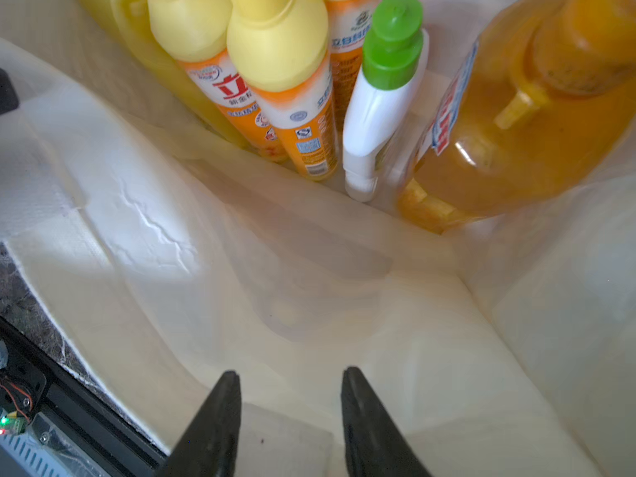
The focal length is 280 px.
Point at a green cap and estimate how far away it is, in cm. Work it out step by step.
Location: (393, 43)
Endpoints: (367, 33), (421, 49)
Apparent size = sqrt((421 - 367)^2 + (49 - 33)^2) = 56 px
Physical size: about 2.8 cm
Distance from the camera = focal length * physical size / apparent size = 280 * 2.8 / 56 = 14.0 cm
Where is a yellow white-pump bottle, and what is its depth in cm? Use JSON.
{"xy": [279, 41], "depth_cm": 13.0}
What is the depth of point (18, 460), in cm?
37.6
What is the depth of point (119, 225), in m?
0.140
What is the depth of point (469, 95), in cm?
12.6
